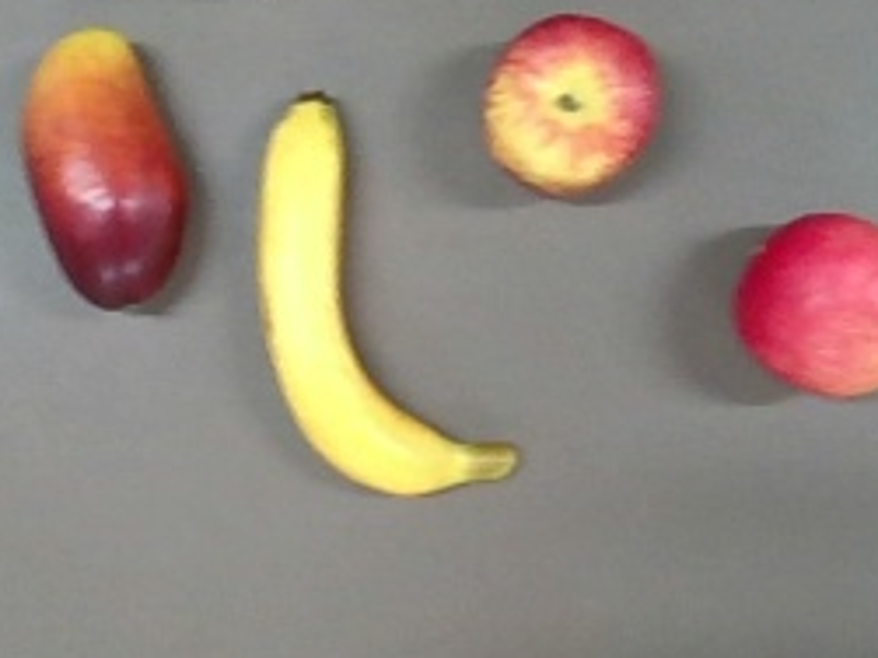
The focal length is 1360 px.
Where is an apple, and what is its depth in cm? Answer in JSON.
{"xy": [571, 113], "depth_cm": 54.9}
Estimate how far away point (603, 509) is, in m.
0.633
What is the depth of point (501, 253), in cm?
62.3
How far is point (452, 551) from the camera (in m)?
0.645
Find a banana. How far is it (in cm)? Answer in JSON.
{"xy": [351, 425], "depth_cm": 60.6}
